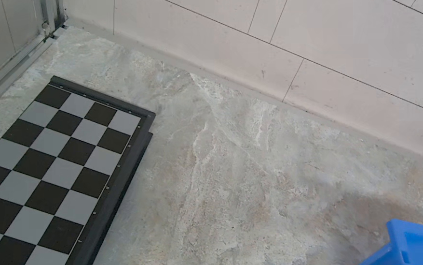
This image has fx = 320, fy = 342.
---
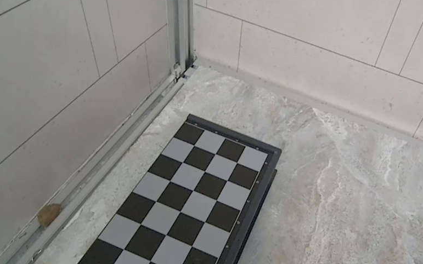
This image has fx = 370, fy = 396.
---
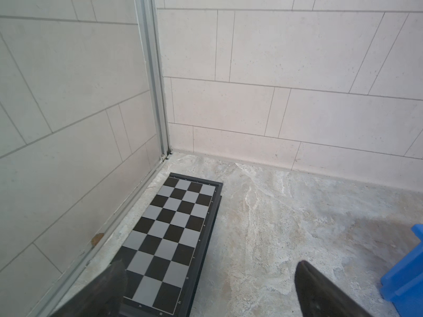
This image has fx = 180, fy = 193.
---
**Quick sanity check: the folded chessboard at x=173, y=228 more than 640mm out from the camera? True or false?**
False.

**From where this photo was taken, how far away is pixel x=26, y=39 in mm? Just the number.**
226

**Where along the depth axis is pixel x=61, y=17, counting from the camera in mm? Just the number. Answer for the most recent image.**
260

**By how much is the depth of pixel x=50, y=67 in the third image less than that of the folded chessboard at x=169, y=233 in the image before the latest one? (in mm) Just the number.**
100

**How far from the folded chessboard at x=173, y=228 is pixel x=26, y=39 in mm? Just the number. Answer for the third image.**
301

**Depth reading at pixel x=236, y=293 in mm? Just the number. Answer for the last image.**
243

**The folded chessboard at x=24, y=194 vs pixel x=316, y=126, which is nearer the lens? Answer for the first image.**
folded chessboard at x=24, y=194

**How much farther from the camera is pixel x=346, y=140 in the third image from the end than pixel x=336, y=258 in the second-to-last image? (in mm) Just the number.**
116

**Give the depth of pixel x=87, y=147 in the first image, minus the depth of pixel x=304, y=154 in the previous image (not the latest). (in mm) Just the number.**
-116

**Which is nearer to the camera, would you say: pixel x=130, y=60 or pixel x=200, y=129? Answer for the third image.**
pixel x=130, y=60

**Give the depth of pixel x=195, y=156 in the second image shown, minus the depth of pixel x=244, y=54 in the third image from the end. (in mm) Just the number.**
-90

